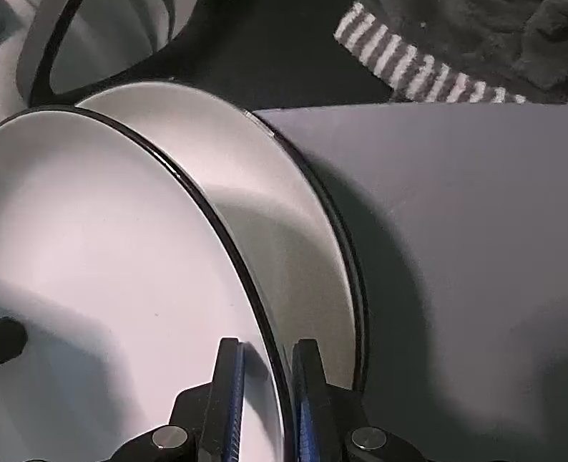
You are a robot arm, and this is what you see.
Prompt: Please report the distance between the lens and pixel (x=46, y=185).
Response: Approximately 149 millimeters

Prompt: Please report the distance between the lens and pixel (x=346, y=2).
Response: Approximately 370 millimeters

Prompt: Please report the distance between the lens and pixel (x=275, y=357).
Response: Approximately 103 millimeters

Prompt: Please report the distance between the lens and pixel (x=552, y=26).
Response: Approximately 252 millimeters

Prompt: Please report the distance between the lens and pixel (x=288, y=106).
Response: Approximately 398 millimeters

Prompt: Please report the distance between the lens and pixel (x=431, y=367).
Response: Approximately 150 millimeters

Prompt: distance pixel (x=561, y=300) and pixel (x=275, y=357)
Response: Approximately 104 millimeters

Prompt: Give me the range from the camera to pixel (x=561, y=300).
Response: Approximately 132 millimeters

